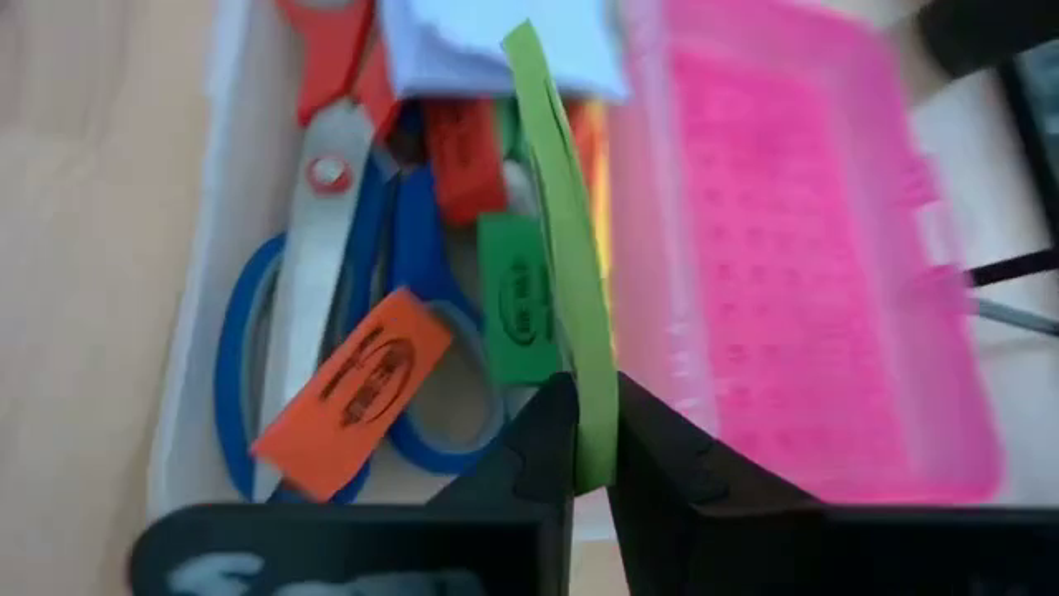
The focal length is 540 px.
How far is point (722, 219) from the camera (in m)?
0.23
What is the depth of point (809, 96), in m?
0.28
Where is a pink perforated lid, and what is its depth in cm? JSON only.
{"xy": [811, 249], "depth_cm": 25.1}
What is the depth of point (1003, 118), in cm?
45.9
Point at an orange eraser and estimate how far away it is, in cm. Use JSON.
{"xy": [356, 389], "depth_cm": 12.1}
